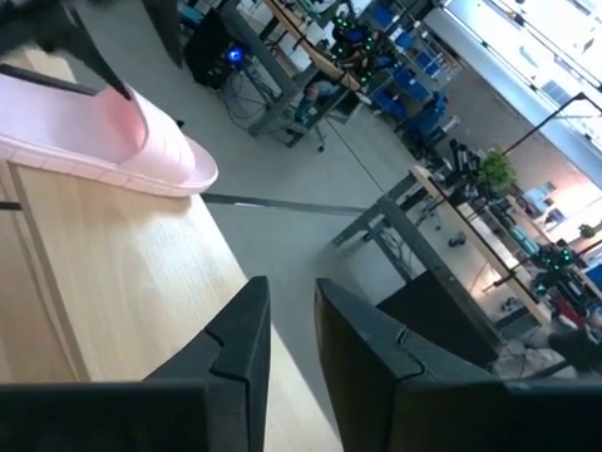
the pink slide at (69, 132) vs pixel (547, 28) farther ... pixel (547, 28)
closer: pixel (512, 23) or pixel (191, 21) ... pixel (191, 21)
estimated depth of pixel (438, 232) ... 9.8 feet
pixel (438, 232) distance from the pink slide at (69, 132) ... 9.6 feet
Euclidean pixel (573, 65)–pixel (129, 64) ... 13.2 feet
